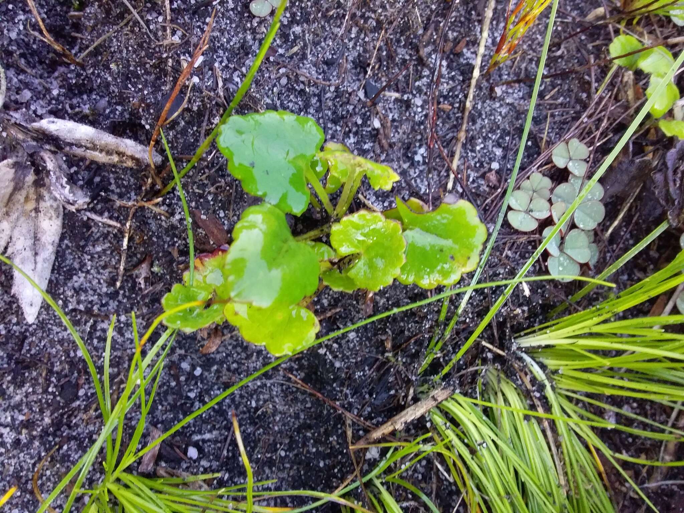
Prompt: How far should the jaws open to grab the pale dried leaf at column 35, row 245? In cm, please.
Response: Probably around 1.3 cm.

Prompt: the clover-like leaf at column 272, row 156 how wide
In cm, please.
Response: 2.9 cm, roughly.

